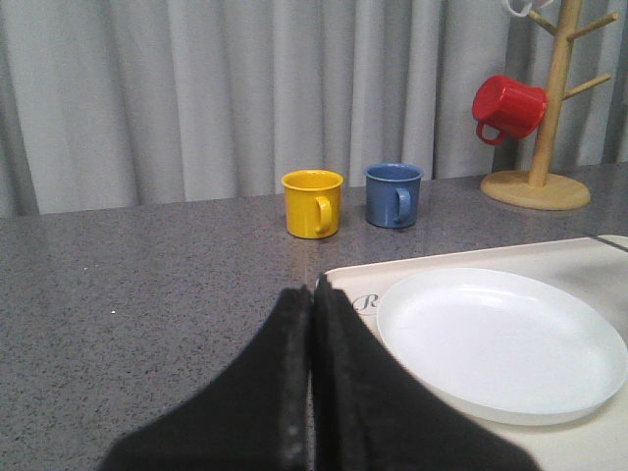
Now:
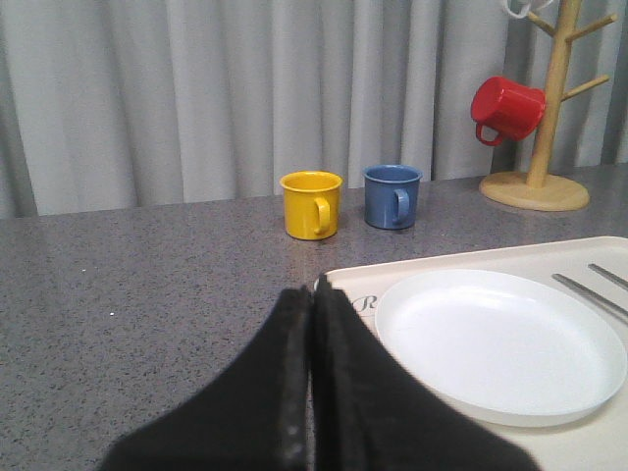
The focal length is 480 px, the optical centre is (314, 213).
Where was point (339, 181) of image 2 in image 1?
[340, 179]
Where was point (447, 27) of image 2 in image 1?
[449, 26]
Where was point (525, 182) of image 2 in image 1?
[526, 181]
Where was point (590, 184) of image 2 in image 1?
[591, 183]
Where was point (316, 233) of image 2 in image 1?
[317, 231]
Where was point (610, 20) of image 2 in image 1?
[612, 18]
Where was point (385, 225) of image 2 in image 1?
[386, 223]
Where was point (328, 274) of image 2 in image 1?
[328, 273]
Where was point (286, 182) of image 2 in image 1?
[287, 180]
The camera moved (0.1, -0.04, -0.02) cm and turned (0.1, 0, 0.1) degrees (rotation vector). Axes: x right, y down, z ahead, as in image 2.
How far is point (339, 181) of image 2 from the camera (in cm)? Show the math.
Match in image 1: (340, 179)
Lens distortion: small
With the camera's turn undone = (340, 179) rotated by (-0.1, 0, -0.1) degrees = (340, 180)
Shift in x = 340 - 339 = 1 px, too small to triangulate
Depth ≈ 60.3 cm
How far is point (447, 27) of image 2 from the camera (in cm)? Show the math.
Match in image 1: (449, 26)
Lens distortion: small
With the camera's turn undone = (449, 26) rotated by (-0.1, 0, -0.1) degrees = (449, 27)
Shift in x = 449 - 447 = 2 px, too small to triangulate
Depth ≈ 74.7 cm
